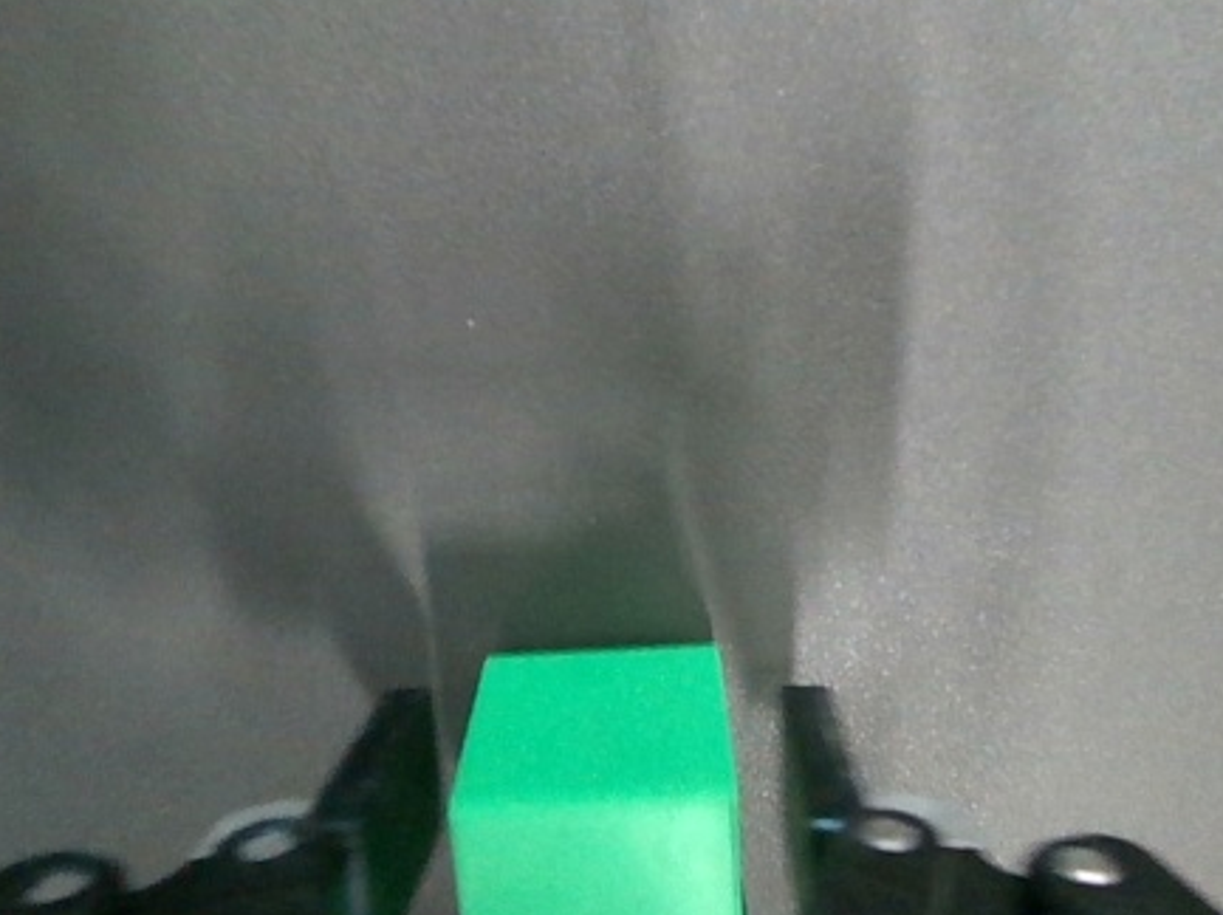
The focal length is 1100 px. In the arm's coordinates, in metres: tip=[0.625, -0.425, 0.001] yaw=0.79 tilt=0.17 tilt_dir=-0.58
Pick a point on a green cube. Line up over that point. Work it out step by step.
Green cube: pixel (600, 837)
Where the gripper would land: (609, 793)
Gap right in the picture ≈ -0.001 m
Gap up in the picture ≈ 0.016 m, after correcting for the viewing angle (in raw pixels, the point is below the landing spot)
Picture right, in the arm's axes = (cos(yaw), sin(yaw)) = (cos(0.79), sin(0.79)) = (0.704, 0.710)
Picture up, in the arm's axes = (-sin(yaw), cos(yaw)) = (-0.710, 0.704)
Move = gap right * picture right + gap up * picture up = -0.001 * (0.704, 0.710) + 0.016 * (-0.710, 0.704) = (-0.012, 0.011) m
Goal = tip + move = (0.625, -0.425) + (-0.012, 0.011) = (0.613, -0.414) m
Length of the move = sqrt((-0.012)^2 + 0.011^2) = 0.016 m
Lined up already (within 0.02 m)? 0.016 < 0.02, so yes
